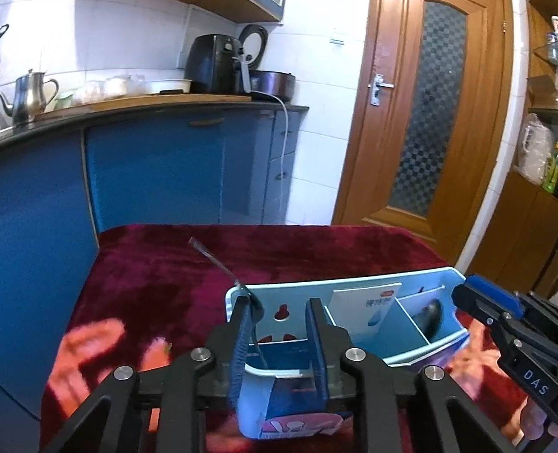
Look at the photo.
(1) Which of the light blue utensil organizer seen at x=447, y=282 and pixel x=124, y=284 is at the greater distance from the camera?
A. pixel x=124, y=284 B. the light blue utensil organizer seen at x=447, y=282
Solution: A. pixel x=124, y=284
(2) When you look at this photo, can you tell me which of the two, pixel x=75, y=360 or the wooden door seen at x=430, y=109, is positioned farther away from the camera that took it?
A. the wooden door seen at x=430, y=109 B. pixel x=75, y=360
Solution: A. the wooden door seen at x=430, y=109
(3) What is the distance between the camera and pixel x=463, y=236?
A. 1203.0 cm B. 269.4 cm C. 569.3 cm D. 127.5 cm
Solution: D. 127.5 cm
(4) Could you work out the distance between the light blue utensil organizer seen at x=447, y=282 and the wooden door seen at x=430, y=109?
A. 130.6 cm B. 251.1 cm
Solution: A. 130.6 cm
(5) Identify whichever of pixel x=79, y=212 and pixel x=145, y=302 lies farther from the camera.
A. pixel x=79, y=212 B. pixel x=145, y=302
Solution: A. pixel x=79, y=212
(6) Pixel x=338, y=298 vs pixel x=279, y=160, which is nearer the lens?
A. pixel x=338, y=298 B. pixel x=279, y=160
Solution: A. pixel x=338, y=298
